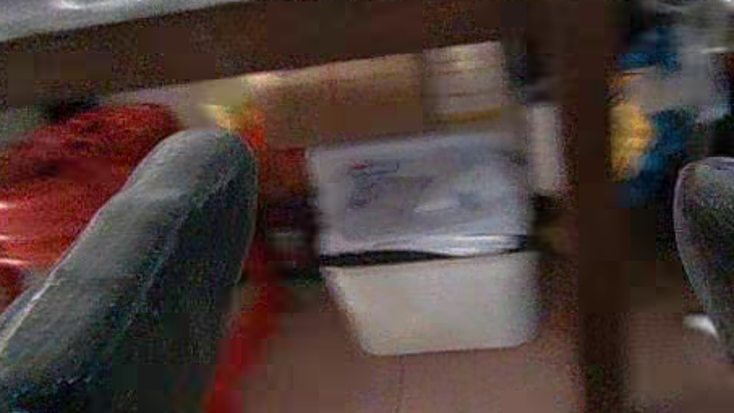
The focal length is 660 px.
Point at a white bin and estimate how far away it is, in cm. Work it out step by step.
Pixel: (475, 302)
Endpoints: (345, 312), (536, 297)
Apparent size = sqrt((536 - 345)^2 + (312 - 297)^2) = 192 px
Real size ≈ 29.6 cm
Depth = focal length * real size / apparent size = 660 * 29.6 / 192 = 101.8 cm
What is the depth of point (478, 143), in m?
1.093
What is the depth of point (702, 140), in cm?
92.0
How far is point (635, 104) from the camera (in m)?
0.872
